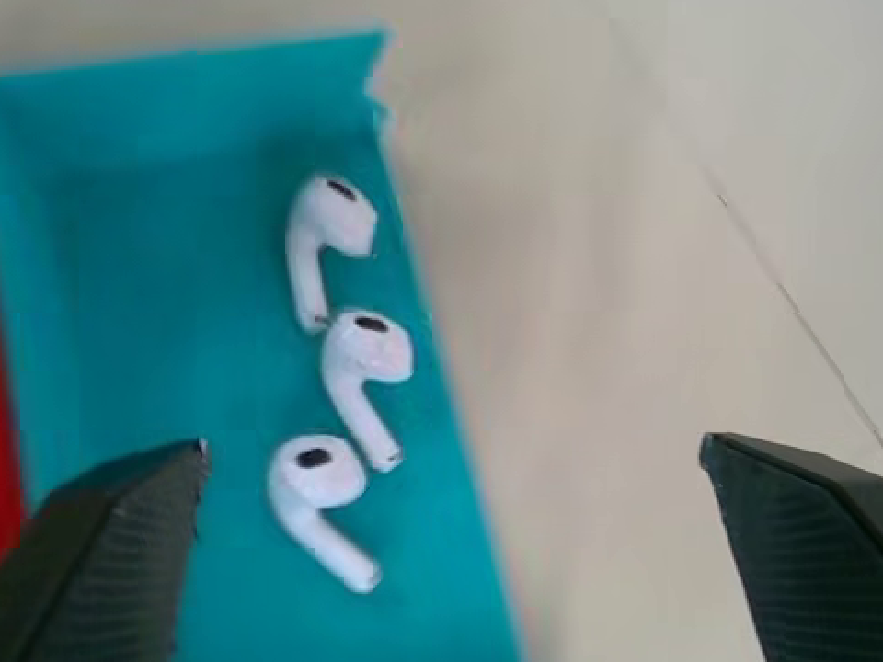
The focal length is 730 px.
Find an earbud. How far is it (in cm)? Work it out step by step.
Pixel: (332, 216)
Edges: (310, 332), (341, 179)
Span in pixels = √((341 − 310)² + (332 − 179)²) = 156 px
True span ≈ 4.0 cm
Depth = focal length × true span ÷ span in pixels = 730 × 4.0 ÷ 156 = 18.7 cm
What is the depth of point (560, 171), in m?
0.218
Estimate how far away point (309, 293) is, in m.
0.186
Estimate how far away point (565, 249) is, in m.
0.212
